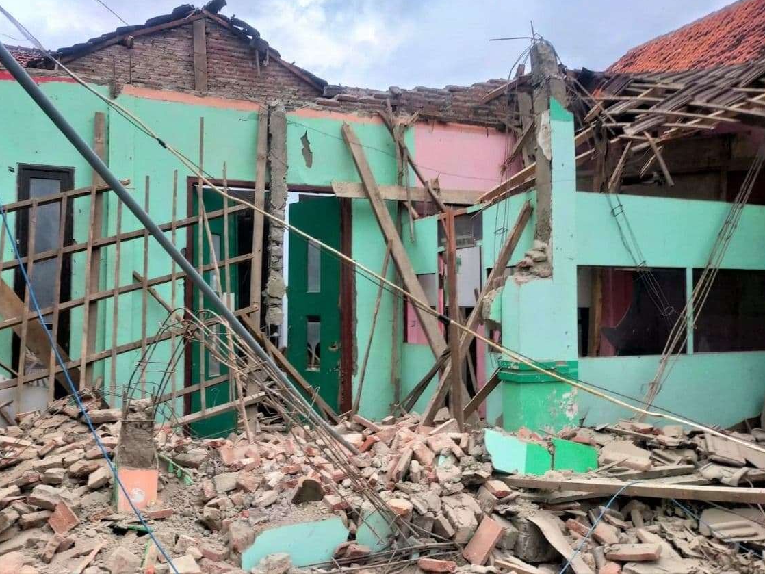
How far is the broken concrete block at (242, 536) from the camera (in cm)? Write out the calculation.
Edges: (239, 520), (239, 553)
Real size ≈ 22.0 cm
Size in the image = 553 - 520 = 33 px
Focal length ≈ 650 px
Distance from the camera = focal length · real size / size in the image = 650 · 22.0 / 33 = 433.3 cm
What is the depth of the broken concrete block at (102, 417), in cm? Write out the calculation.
Edges: (88, 416), (122, 413)
Real size ≈ 30.8 cm
Size in the image = √((122 - 88)² + (416 - 413)²) = 34 px
Distance from the camera = focal length · real size / size in the image = 650 · 30.8 / 34 = 588.8 cm
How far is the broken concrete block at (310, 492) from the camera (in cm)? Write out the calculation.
Edges: (294, 492), (325, 492)
Real size ≈ 23.1 cm
Size in the image = 325 - 294 = 31 px
Distance from the camera = focal length · real size / size in the image = 650 · 23.1 / 31 = 484.4 cm
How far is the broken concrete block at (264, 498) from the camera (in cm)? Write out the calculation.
Edges: (259, 507), (277, 490)
Real size ≈ 17.8 cm
Size in the image = √((277 - 259)² + (507 - 490)²) = 25 px
Distance from the camera = focal length · real size / size in the image = 650 · 17.8 / 25 = 462.8 cm
